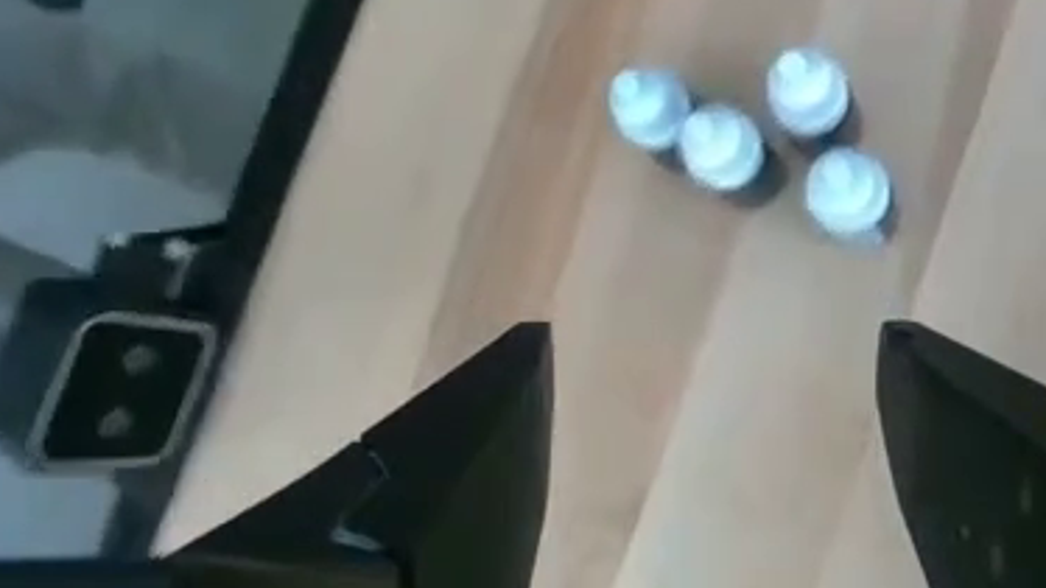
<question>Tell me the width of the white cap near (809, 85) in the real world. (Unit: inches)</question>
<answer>0.7 inches</answer>
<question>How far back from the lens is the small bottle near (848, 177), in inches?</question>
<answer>7.6 inches</answer>
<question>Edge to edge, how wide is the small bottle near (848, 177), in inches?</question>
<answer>0.7 inches</answer>
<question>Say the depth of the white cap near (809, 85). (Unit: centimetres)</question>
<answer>19.2 centimetres</answer>
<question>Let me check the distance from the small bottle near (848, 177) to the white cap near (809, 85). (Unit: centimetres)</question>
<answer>2.1 centimetres</answer>
